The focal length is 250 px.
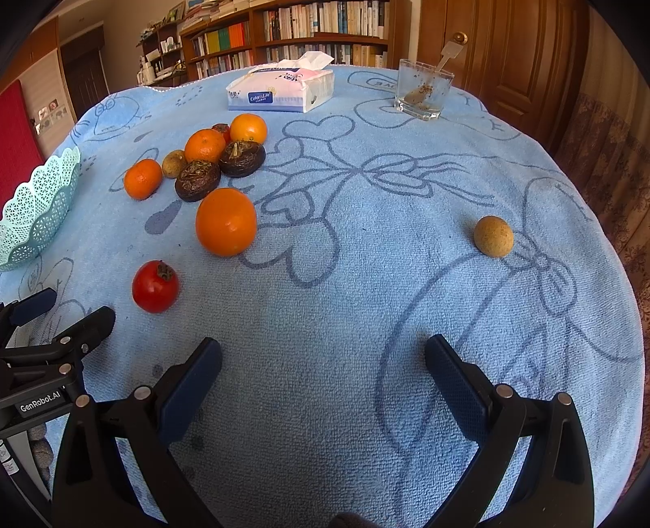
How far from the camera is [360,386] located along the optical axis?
9.9cm

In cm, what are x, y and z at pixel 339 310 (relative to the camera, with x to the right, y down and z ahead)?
(0.8, 2.1, 12.0)

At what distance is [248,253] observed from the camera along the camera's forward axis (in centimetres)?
14.2

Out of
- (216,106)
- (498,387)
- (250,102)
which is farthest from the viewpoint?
(216,106)

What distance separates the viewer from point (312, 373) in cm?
10.3

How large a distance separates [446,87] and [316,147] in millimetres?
202

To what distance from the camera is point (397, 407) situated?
0.093 metres

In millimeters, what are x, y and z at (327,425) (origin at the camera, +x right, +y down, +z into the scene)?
(2, 66, 89)

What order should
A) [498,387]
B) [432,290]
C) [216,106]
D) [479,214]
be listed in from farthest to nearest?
[216,106], [479,214], [432,290], [498,387]

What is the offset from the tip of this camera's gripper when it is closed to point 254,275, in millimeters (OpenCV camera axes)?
(-38, -32, 4)

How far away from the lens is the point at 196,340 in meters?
0.111

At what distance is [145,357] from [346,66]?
535 mm

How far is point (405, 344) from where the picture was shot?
109 mm

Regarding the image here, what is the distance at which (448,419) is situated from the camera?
0.087 m

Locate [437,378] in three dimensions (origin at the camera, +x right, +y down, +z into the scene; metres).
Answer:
(0.049, 0.047, 0.091)

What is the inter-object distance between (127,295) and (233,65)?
5.946ft

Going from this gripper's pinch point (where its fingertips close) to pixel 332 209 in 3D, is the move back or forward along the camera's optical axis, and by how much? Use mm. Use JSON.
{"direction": "forward", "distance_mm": 31}

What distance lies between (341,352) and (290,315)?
0.030 m

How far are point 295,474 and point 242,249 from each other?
0.381ft

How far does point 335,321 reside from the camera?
0.383ft

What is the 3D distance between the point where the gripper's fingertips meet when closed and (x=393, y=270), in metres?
0.051

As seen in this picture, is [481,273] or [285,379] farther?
[481,273]

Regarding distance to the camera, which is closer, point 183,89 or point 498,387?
point 498,387

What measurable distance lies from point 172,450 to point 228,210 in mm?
126

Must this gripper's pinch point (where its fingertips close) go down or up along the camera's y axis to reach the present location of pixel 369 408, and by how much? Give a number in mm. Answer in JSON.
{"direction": "down", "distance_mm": 23}

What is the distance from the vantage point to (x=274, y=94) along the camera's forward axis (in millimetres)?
247

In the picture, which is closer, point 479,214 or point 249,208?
point 249,208
